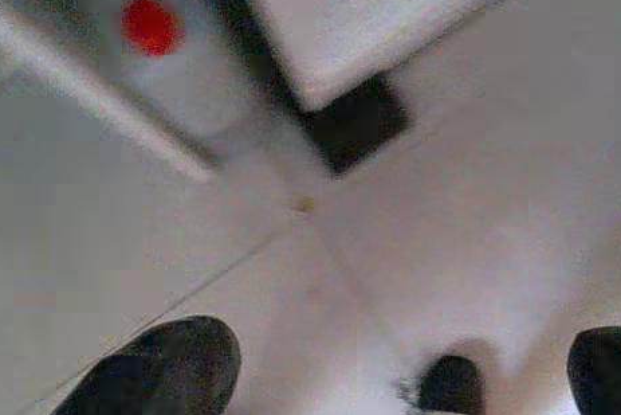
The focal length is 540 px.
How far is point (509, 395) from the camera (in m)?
0.602
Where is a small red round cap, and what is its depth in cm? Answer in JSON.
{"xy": [149, 24], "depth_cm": 41.0}
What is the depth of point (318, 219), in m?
0.639
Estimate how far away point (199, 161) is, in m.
0.619
